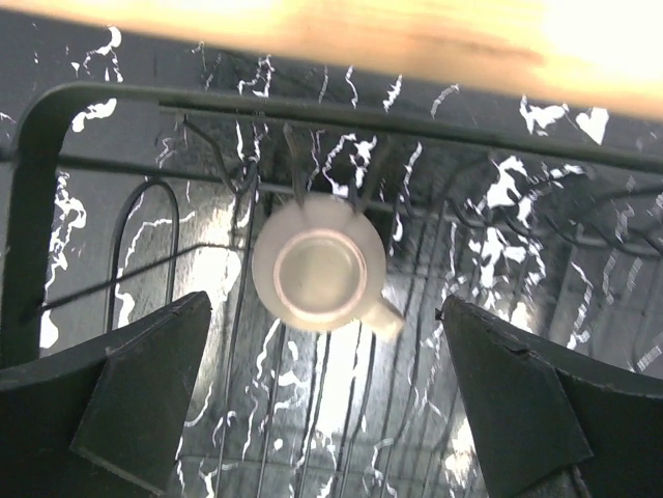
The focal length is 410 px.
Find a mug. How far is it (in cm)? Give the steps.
Location: (319, 259)
Edges: (323, 331), (339, 198)
Size in the image = sqrt((339 - 323)^2 + (331 - 198)^2) = 134 px
Physical size: about 6.0 cm
Distance from the camera = focal length * physical size / size in the image = 410 * 6.0 / 134 = 18.4 cm
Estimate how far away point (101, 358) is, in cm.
8.4
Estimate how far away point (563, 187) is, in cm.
24.5
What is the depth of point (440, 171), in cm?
24.2
